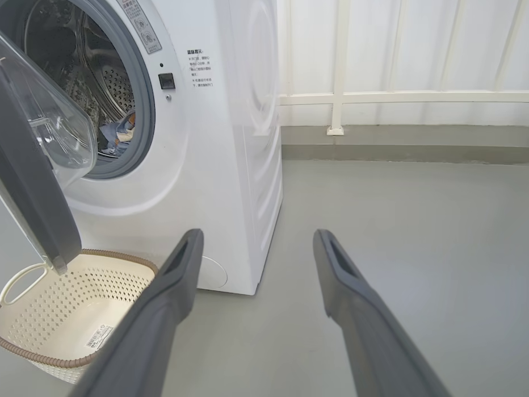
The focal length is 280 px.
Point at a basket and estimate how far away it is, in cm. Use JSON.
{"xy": [74, 295], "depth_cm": 59.7}
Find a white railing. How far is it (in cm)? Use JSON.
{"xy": [397, 96], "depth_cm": 102.0}
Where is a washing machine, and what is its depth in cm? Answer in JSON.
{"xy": [226, 158], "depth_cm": 41.1}
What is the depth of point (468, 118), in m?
1.099
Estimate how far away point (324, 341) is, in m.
0.489
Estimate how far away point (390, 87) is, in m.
1.021
